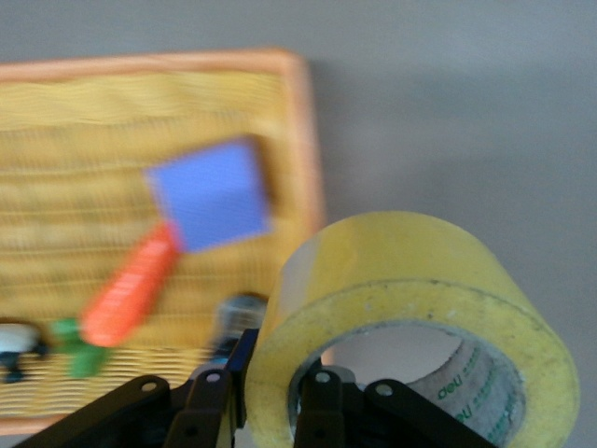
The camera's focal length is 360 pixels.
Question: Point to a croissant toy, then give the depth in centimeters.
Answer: I don't see any croissant toy in this image.

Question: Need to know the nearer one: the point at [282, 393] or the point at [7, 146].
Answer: The point at [282, 393], by the look of it.

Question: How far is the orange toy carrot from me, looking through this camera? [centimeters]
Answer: About 27.7 centimeters from the camera.

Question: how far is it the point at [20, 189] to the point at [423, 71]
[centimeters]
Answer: About 32.2 centimeters apart.

